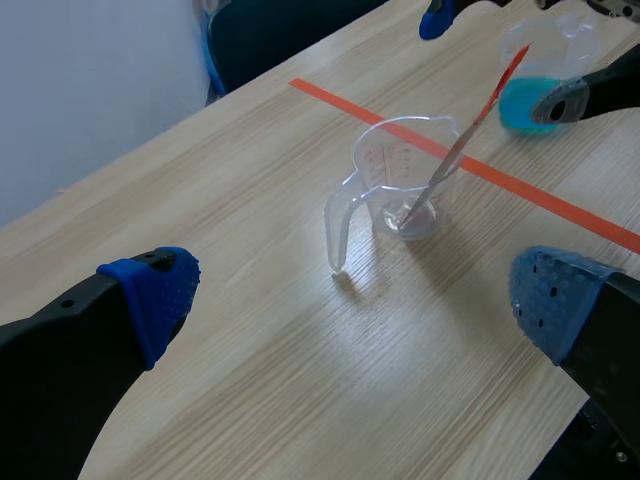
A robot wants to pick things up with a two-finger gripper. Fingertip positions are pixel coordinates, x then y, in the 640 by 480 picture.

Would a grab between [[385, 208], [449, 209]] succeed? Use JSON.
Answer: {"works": false, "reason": "finger_hits_object"}

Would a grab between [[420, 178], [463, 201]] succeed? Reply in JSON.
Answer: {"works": true}

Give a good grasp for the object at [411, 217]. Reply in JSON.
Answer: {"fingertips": [[432, 169], [460, 195]]}

